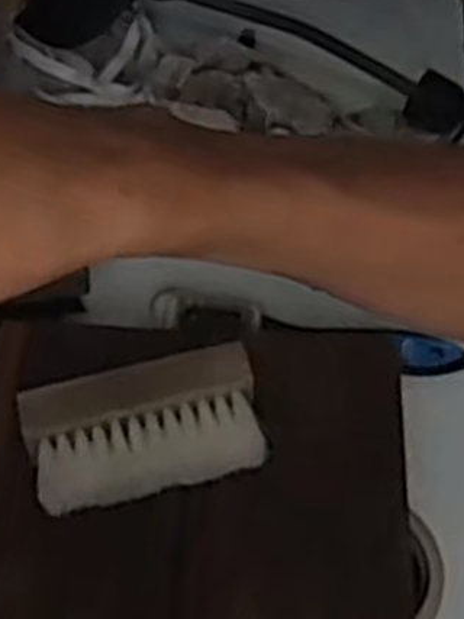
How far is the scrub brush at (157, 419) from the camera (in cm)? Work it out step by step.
Edge pixels: (26, 453), (253, 396)
Actual span parallel to the image plane ≈ 9.4 cm
Span in pixels = √((253 − 26)² + (453 − 396)²) = 234 px
Focal length ≈ 1130 px
Distance from the camera = focal length × actual span / span in pixels = 1130 × 9.4 / 234 = 45.4 cm
